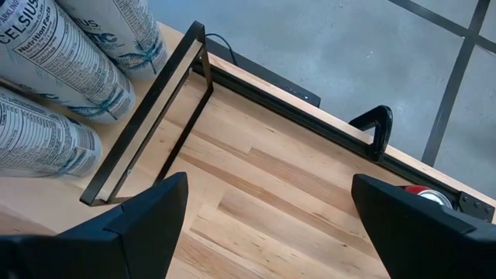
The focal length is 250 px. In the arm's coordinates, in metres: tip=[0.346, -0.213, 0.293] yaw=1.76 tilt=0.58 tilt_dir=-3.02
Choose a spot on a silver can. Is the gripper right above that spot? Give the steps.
Silver can: pixel (50, 146)
Going straight down, the gripper lands at: (252, 192)
Gap right in the picture ≈ -0.153 m
Gap up in the picture ≈ 0.028 m
Picture right, in the arm's axes = (cos(yaw), sin(yaw)) = (cos(1.76), sin(1.76)) = (-0.188, 0.982)
Picture up, in the arm's axes = (-sin(yaw), cos(yaw)) = (-0.982, -0.188)
Move = gap right × picture right + gap up × picture up = -0.153 × (-0.188, 0.982) + 0.028 × (-0.982, -0.188) = (0.001, -0.156) m
New position = tip + move = (0.346, -0.213) + (0.001, -0.156) = (0.347, -0.369) m
Length of the move = √(0.001² + (-0.156)²) = 0.156 m
Lined up (within 0.02 m)? 0.156 ≥ 0.02, so no
